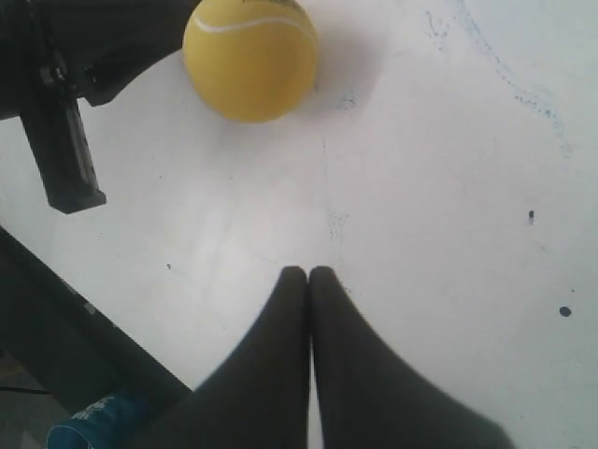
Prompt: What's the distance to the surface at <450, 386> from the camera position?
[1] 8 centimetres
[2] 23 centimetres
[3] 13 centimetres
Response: [2]

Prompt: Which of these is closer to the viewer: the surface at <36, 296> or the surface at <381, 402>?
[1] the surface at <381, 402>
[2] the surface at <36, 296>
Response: [1]

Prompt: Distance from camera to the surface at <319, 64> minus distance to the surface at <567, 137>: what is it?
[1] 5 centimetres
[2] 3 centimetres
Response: [1]

